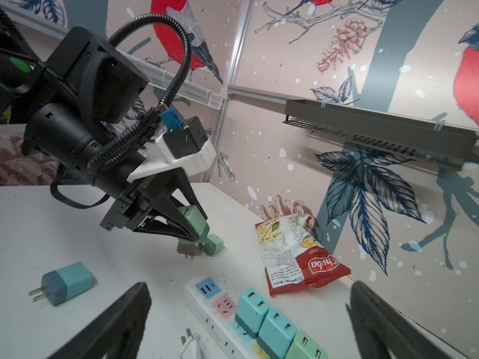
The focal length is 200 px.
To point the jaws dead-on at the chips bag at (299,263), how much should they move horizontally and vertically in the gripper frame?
right 0.117 meters, then down 0.286 meters
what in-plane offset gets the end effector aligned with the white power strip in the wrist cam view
left 0.060 meters, then down 0.228 meters
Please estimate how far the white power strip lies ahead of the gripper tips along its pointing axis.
approximately 0.153 meters
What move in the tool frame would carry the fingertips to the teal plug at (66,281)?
left 0.255 meters, then down 0.166 meters, then forward 0.132 meters
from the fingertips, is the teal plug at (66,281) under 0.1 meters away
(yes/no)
no
